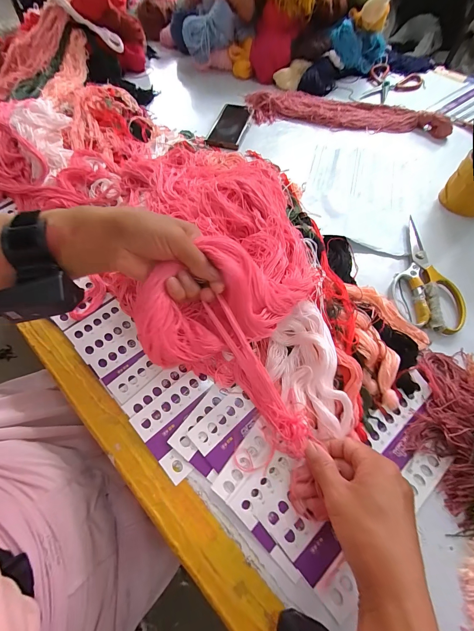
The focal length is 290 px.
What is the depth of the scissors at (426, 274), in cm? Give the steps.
Edges: (406, 229), (465, 321)
Physical size parallel to the image plane ~ 16.4 cm
Size in the image = sqrt((465 - 406)**2 + (321 - 229)**2) = 109 px
Distance = focal length * physical size / size in the image = 290 * 16.4 / 109 = 43.6 cm
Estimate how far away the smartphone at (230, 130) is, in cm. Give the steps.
Edges: (242, 105), (220, 148)
Physical size parallel to the image plane ~ 10.4 cm
Size in the image = sqrt((242 - 220)**2 + (148 - 105)**2) = 48 px
Distance = focal length * physical size / size in the image = 290 * 10.4 / 48 = 62.8 cm
